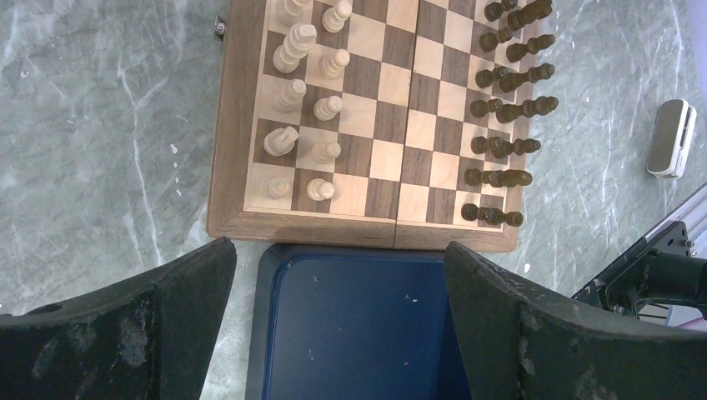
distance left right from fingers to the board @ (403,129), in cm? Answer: 4.7 centimeters right, roughly.
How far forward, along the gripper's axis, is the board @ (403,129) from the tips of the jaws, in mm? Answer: I'd say 153 millimeters.
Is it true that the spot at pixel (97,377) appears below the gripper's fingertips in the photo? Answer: Yes.
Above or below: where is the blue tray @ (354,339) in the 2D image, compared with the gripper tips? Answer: The blue tray @ (354,339) appears below the gripper tips in the 2D image.
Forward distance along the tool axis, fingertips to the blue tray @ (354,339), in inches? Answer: That'd be 0.9 inches.
